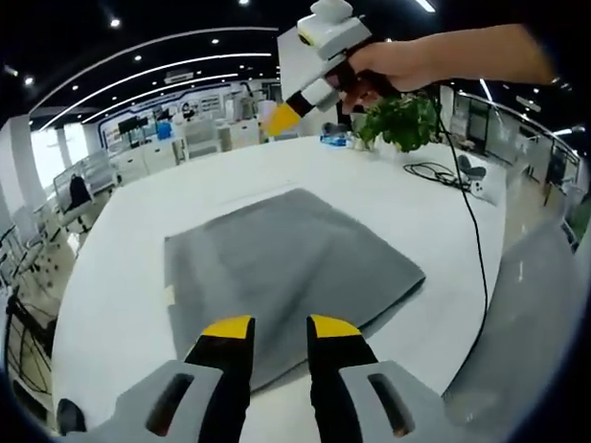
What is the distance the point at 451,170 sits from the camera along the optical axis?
2.423ft

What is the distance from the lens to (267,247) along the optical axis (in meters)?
0.35

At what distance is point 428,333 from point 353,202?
0.35 meters

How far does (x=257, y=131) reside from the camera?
8.883 feet

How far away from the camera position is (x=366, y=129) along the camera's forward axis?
80.0 cm

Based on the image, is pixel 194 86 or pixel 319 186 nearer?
pixel 319 186

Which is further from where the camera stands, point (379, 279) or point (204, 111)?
point (204, 111)

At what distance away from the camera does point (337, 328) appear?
0.09 m

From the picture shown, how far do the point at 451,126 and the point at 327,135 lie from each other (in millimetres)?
6091

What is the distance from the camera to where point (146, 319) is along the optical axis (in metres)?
0.21

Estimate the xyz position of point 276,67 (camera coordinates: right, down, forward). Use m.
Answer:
(-0.528, -4.546, 4.707)

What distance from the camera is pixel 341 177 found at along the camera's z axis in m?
0.62

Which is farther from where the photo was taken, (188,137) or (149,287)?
(188,137)

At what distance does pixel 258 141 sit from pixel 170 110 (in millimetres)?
4098

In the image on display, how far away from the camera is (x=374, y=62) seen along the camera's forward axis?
162 millimetres

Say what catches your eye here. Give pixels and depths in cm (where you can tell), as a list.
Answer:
- potted plant [401, 119]: 66.2 cm
- white table [124, 279]: 27.1 cm
- towel [286, 260]: 32.6 cm
- black cable [477, 233]

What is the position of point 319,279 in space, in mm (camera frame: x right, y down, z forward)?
(35, 85, 288)

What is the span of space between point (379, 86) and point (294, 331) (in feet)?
1.10
